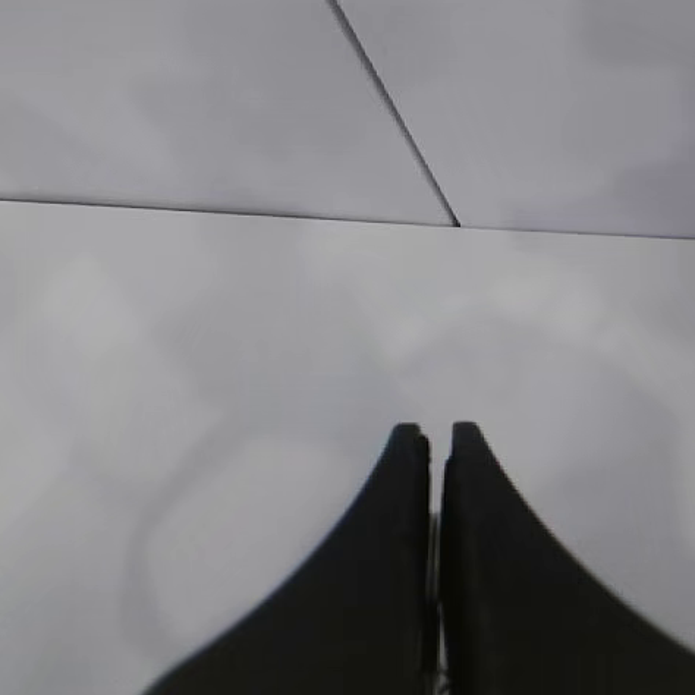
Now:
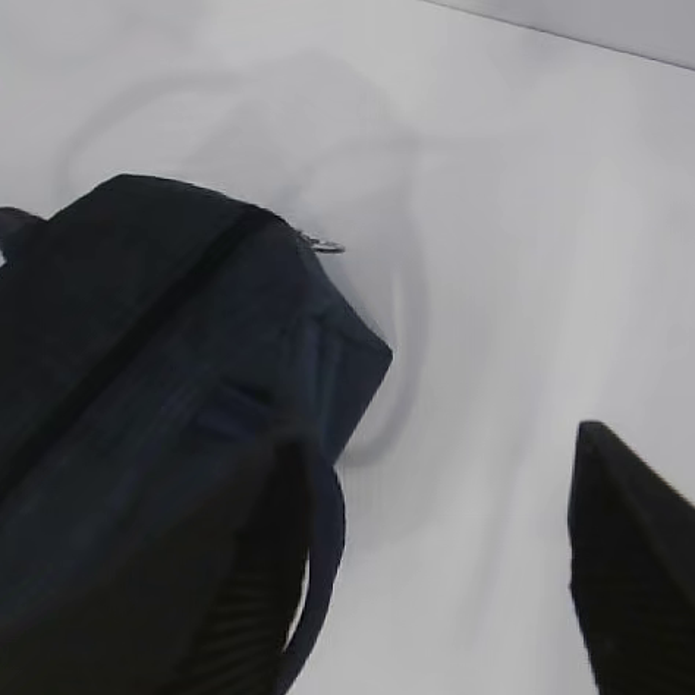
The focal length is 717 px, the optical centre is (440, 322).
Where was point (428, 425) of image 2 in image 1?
out of view
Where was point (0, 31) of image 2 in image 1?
[65, 362]
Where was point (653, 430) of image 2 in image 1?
out of view
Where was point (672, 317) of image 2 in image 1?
out of view
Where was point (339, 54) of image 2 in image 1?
[489, 323]
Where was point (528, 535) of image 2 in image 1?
out of view
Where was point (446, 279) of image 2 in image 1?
out of view
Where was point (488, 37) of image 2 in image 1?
out of view
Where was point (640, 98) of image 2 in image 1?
out of view
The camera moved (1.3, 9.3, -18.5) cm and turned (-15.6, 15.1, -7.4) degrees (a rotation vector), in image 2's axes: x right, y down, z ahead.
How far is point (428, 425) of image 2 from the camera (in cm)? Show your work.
Same point in image 1: out of view, so can't triangulate
Depth by eye ~ 43.3 cm
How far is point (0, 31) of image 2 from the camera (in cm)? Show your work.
Same point in image 1: (65, 362)
Lens distortion: small
Without the rotation = (65, 362) rotated by (15.6, -15.1, 7.4) degrees = (-231, 75)
Parallax in x = -231 - 0 = -231 px
Pixels from centre = -231 - 440 = -671 px
Depth = (focal length * move right - pixels from centre * move ahead) / parallax = (717 * 1.3 - (-671) * (-18.5)) / (-231) = (932.1 - 12413.5) / (-231) = -11481.4 / (-231) = 49.7 cm
